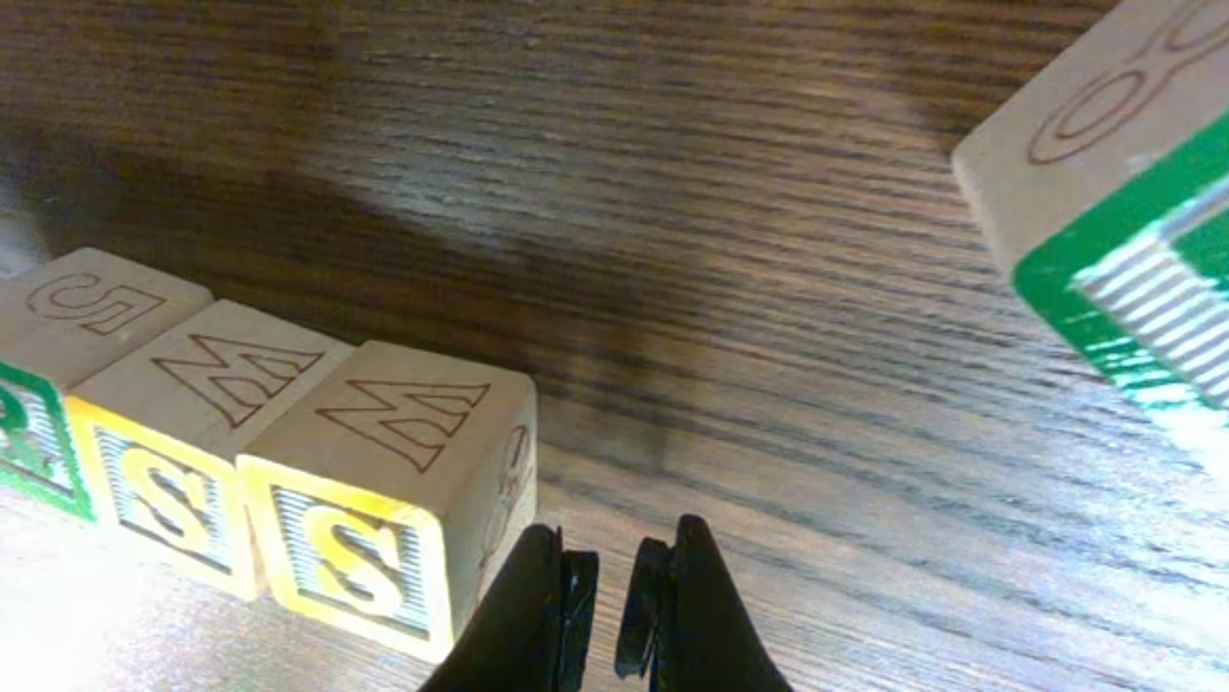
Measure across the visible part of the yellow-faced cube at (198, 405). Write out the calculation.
Physical size ≈ 3.9 cm
Edges: (144, 546), (237, 305)
Size in the image = √((237 − 144)² + (546 − 305)²) = 258 px
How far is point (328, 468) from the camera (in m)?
0.085
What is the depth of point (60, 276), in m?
0.115
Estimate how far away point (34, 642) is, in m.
0.233
